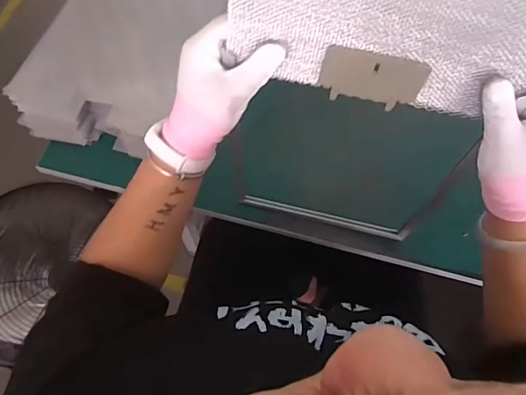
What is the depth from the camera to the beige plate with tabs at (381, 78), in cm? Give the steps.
Edge pixels: (321, 65), (423, 86)
True span parallel to the image plane: about 8.9 cm
Span in the image = sqrt((423 - 321)^2 + (86 - 65)^2) = 104 px
Focal length: about 420 px
Distance from the camera = focal length * true span / span in the image = 420 * 8.9 / 104 = 35.9 cm
